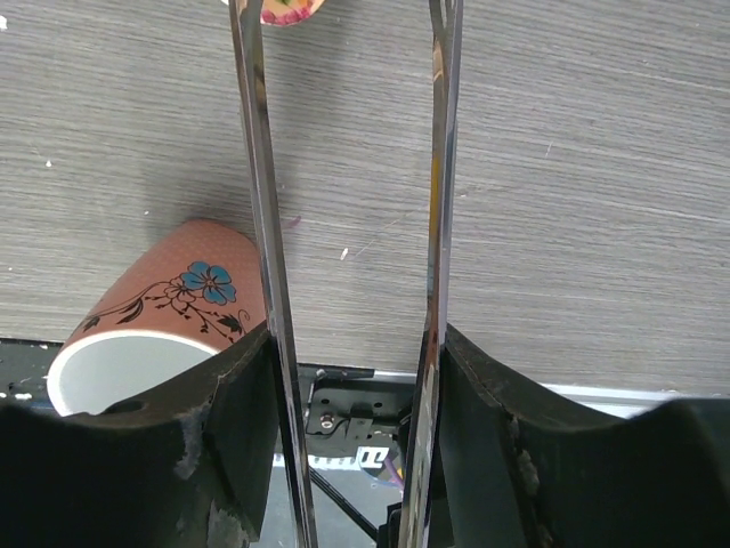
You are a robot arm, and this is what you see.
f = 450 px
Could you estimate how much farther the point at [2, 118] is from the camera than the point at [254, 464]? Answer in a sentence.

The point at [2, 118] is farther from the camera than the point at [254, 464] by 10.4 cm.

Is the point at [658, 168] less than 10 cm out from the lens? Answer yes or no.

No.

does the camera sit more than 9 cm from the pinkish flowered mug at [159, 307]
Answer yes or no.

Yes.

Determine whether the point at [710, 349] is positioned farther from the camera than the point at [236, 98]. Answer yes or no.

Yes.

At what distance from the camera does the point at [500, 63] appear? Answer in a sentence.

The point at [500, 63] is at a depth of 20.8 cm.

Please report the distance between the lens and the point at [41, 363]. Answer in a sentence.

The depth of the point at [41, 363] is 29.9 cm.

